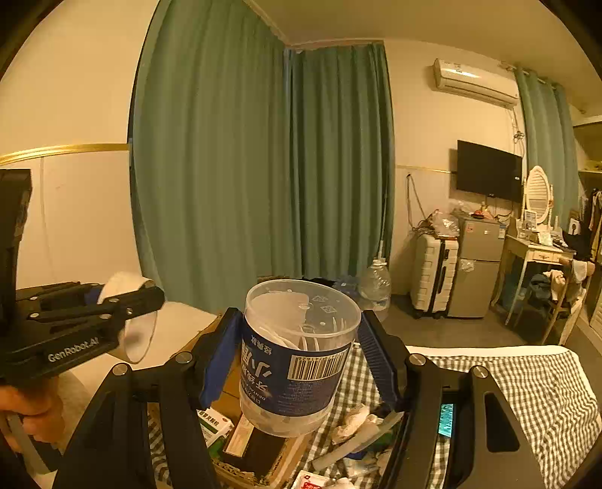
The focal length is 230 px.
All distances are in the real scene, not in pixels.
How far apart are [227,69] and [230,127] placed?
375mm

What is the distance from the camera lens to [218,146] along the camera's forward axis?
104.9 centimetres

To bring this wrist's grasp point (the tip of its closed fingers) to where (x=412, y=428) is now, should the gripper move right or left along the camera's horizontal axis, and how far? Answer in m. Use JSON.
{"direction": "right", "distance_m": 0.030}

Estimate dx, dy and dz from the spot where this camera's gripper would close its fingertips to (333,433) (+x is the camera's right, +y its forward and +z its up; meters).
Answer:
(0.053, 0.162, -0.259)

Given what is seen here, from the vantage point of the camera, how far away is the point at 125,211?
58.1 centimetres

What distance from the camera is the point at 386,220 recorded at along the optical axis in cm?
190.0

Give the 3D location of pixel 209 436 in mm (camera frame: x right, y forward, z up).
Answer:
(-128, 229, -257)

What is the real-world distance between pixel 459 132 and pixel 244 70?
174.4cm

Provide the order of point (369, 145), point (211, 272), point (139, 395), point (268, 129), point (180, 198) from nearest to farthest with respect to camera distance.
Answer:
1. point (139, 395)
2. point (180, 198)
3. point (211, 272)
4. point (268, 129)
5. point (369, 145)

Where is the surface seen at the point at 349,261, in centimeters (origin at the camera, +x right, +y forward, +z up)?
(45.3, 214.7, -8.9)

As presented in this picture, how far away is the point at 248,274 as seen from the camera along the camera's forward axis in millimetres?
1427

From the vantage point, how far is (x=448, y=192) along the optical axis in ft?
5.305

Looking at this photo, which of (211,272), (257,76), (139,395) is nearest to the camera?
(139,395)

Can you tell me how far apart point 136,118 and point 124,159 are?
158mm

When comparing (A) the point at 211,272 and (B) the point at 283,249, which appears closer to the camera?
(A) the point at 211,272

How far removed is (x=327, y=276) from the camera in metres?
2.247

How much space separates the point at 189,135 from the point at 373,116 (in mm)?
1542

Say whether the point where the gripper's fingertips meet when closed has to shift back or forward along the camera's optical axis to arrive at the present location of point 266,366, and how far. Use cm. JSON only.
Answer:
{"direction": "back", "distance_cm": 3.4}

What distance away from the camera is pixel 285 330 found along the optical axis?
92 mm

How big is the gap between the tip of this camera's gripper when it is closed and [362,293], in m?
1.544

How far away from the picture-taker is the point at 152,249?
30.54 inches

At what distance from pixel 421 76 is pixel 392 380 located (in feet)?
7.626

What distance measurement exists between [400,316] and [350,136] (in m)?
1.558

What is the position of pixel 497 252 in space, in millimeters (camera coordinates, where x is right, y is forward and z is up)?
(1466, 1275, -1)

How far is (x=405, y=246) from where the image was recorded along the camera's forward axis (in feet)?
6.150

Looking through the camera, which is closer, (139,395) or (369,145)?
(139,395)
